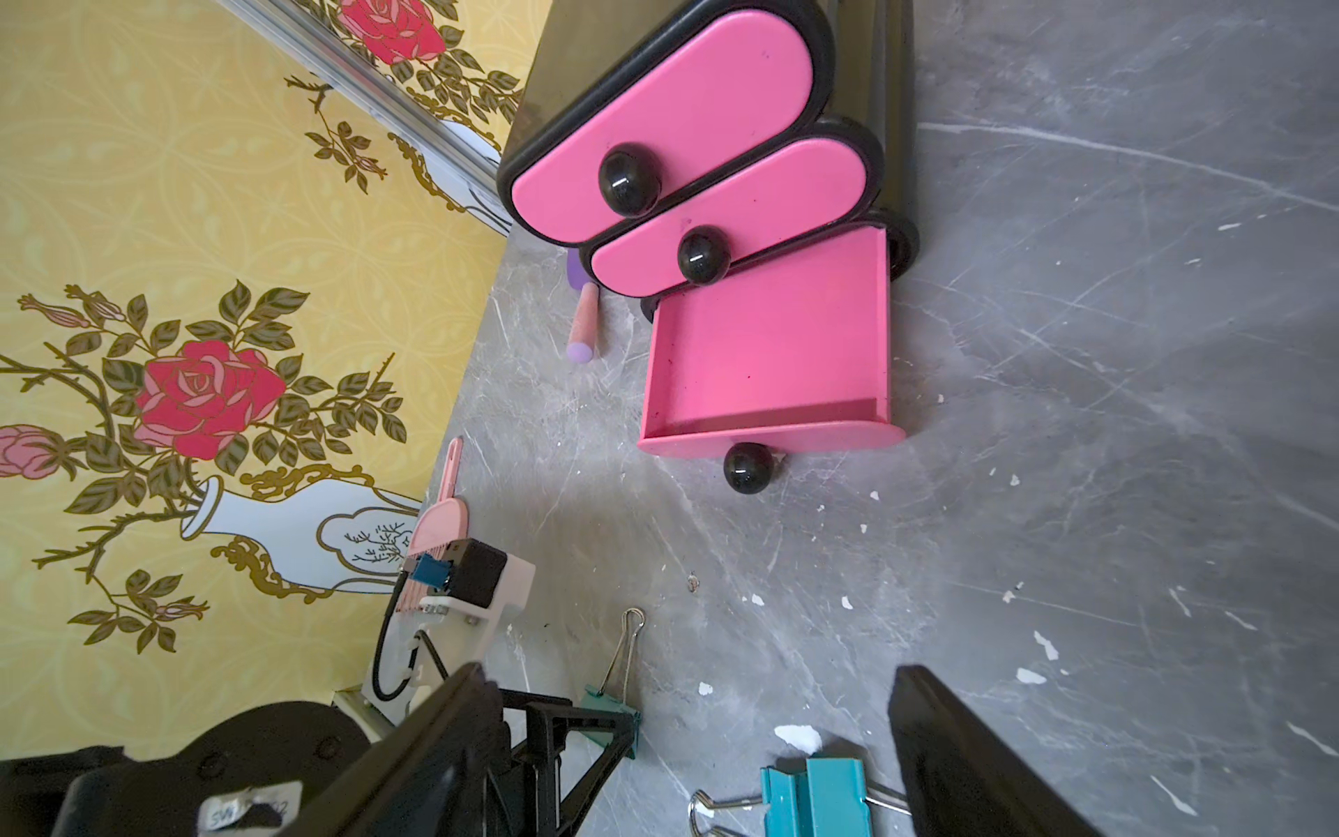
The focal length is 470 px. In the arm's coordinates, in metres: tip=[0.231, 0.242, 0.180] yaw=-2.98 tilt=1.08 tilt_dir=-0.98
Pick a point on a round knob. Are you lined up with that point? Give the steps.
Round knob: at (630, 181)
Going straight down, the gripper lands at: (924, 684)
Gap right in the image ≈ -0.047 m
Gap up in the image ≈ 0.195 m
Image right, in the arm's axes = (cos(yaw), sin(yaw)) = (cos(-2.98), sin(-2.98)) = (-0.987, -0.161)
Image up, in the arm's axes = (-sin(yaw), cos(yaw)) = (0.161, -0.987)
Move = gap right * image right + gap up * image up = -0.047 * (-0.987, -0.161) + 0.195 * (0.161, -0.987) = (0.078, -0.185) m
New position = tip + move = (0.231, 0.242) + (0.078, -0.185) = (0.309, 0.057) m
Length of the move = sqrt(0.078^2 + (-0.185)^2) = 0.201 m
Lined up (within 0.02 m)? 0.201 >= 0.02, so no
